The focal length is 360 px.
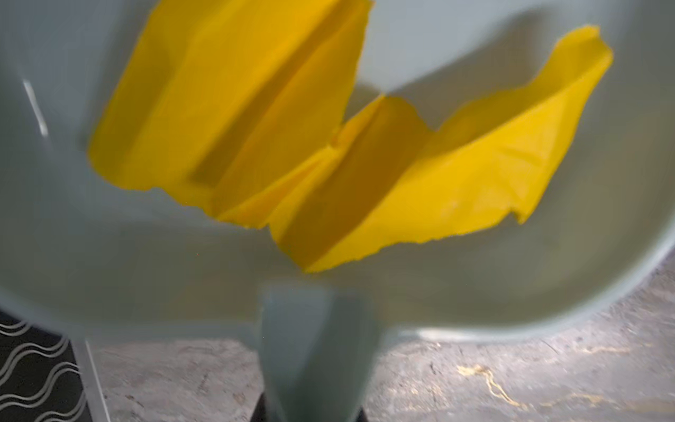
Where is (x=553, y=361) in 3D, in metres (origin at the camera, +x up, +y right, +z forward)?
(-0.140, 0.212, 0.367)

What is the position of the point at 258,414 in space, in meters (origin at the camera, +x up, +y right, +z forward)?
(-0.045, -0.019, 0.083)

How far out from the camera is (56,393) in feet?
1.39

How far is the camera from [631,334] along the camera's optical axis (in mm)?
360

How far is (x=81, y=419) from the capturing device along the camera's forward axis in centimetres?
44.3

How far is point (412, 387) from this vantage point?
380 millimetres

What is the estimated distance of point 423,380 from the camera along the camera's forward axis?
0.38 m

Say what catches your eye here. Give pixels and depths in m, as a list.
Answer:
- table [584, 409]: 0.366 m

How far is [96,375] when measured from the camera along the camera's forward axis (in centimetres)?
41.2

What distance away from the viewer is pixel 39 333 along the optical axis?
0.42 meters

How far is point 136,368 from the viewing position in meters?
0.41
